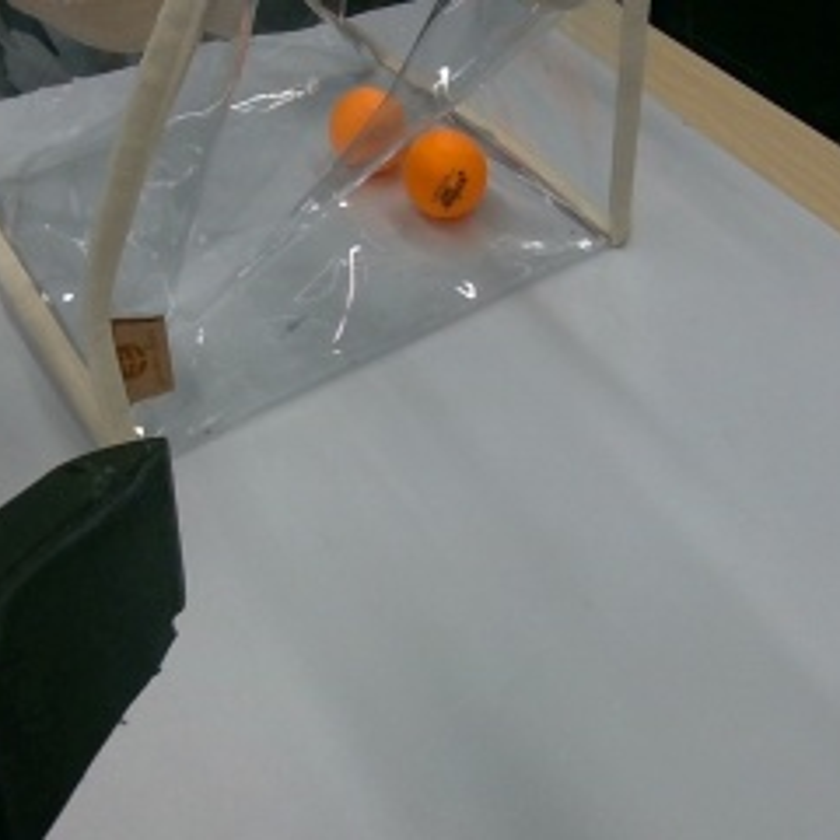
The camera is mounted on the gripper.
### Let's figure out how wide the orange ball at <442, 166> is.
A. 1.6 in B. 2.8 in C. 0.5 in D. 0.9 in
A.

